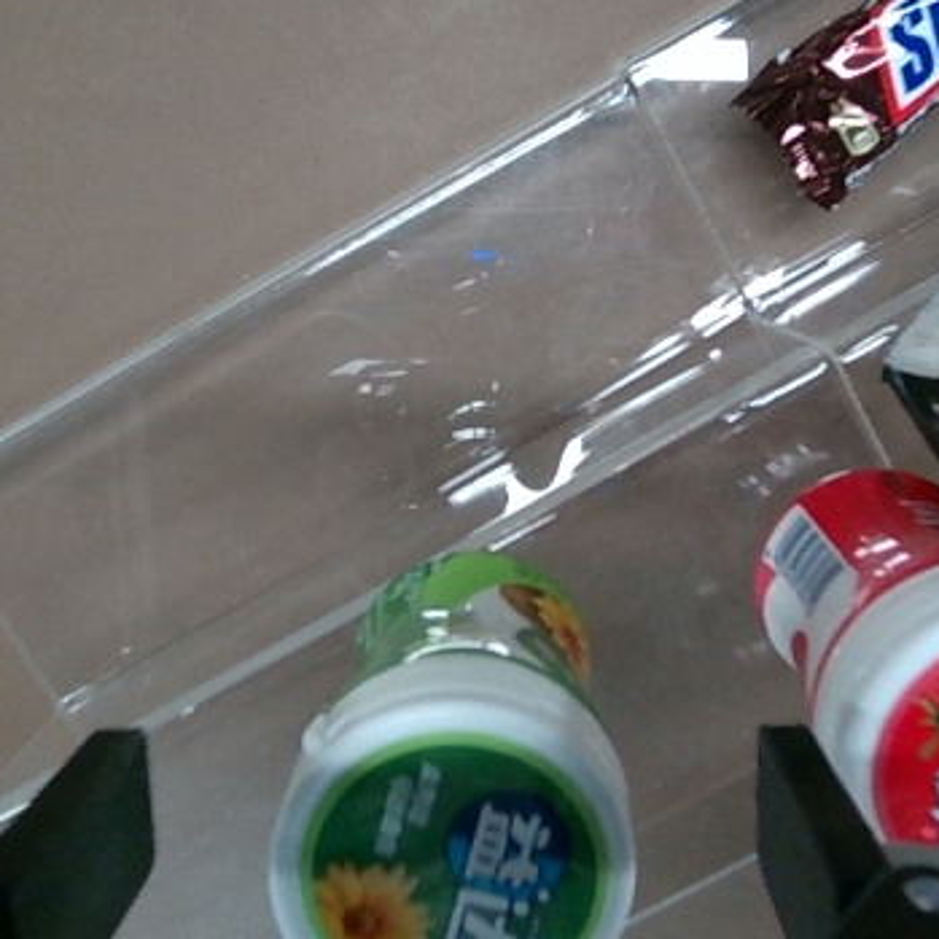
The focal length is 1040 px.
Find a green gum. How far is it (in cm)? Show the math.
Pixel: (456, 821)
Edges: (286, 788), (628, 788)
Span in pixels = 628 - 286 = 342 px
Physical span ≈ 5.1 cm
Depth = focal length × physical span / span in pixels = 1040 × 5.1 / 342 = 15.5 cm
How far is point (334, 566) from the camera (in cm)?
32.3
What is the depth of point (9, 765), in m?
0.330
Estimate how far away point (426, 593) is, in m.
0.209
